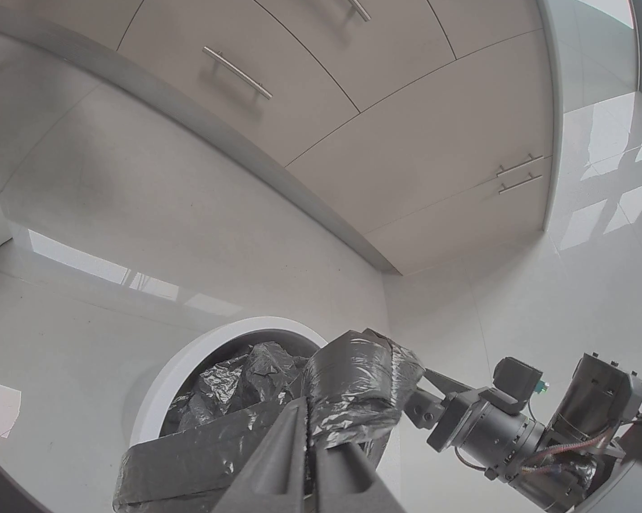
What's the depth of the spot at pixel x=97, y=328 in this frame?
about 0.229 metres
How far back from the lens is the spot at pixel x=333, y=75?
about 0.382 metres
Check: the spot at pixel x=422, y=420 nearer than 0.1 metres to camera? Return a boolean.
false
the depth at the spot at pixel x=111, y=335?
about 0.242 metres
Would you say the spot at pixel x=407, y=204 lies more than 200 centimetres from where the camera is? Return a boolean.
false
